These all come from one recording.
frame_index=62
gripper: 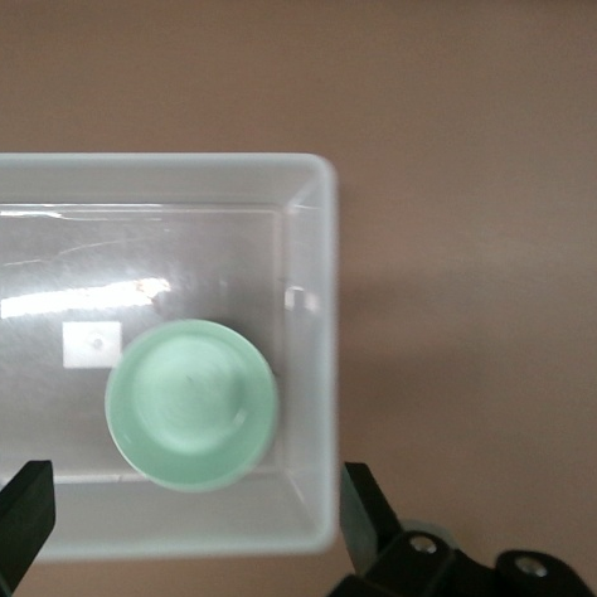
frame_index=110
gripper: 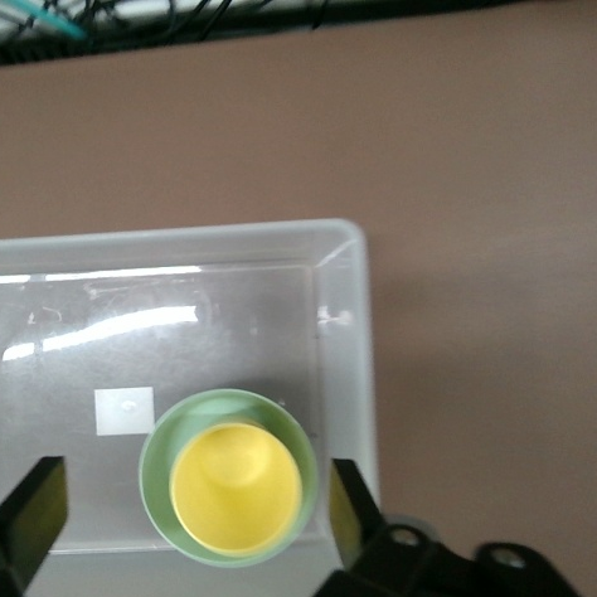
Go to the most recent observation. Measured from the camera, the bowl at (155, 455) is 32.4 centimetres away.
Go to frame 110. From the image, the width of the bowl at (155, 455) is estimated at 11.8 centimetres.
